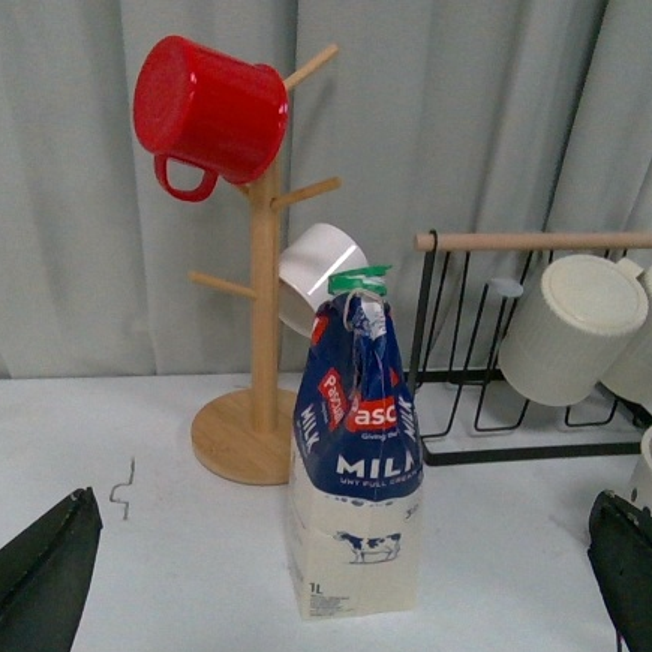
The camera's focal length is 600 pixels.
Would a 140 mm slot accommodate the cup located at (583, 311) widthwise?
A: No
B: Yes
B
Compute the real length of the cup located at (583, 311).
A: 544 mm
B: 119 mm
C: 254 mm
B
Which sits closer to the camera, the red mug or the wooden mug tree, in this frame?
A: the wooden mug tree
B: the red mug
B
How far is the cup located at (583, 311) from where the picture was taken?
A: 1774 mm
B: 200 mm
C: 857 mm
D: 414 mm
D
